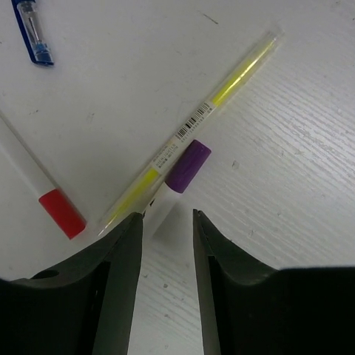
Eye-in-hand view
**Question:** Which one is farther, camera-wise: the blue pen @ <32, 30> or the point at <103, 259>? Answer in a sentence.
**Answer:** Of the blue pen @ <32, 30> and the point at <103, 259>, the more remote from the camera is the blue pen @ <32, 30>.

**Question:** How far away does the point at <246, 249> sit from the point where this was shot? Answer in a sentence.
**Answer:** The distance from the camera to the point at <246, 249> is 17.4 cm.

**Question:** How far would I have to move to get from the purple-capped pen @ <177, 181> to the yellow pen @ <191, 127> in a straight line? Answer in a sentence.
**Answer:** As the crow flies, the purple-capped pen @ <177, 181> to the yellow pen @ <191, 127> is 3.2 cm.

**Question:** the depth at the red cap @ <62, 213>? Answer in a sentence.
**Answer:** Along the camera's viewing axis, the red cap @ <62, 213> is 17.4 cm out.

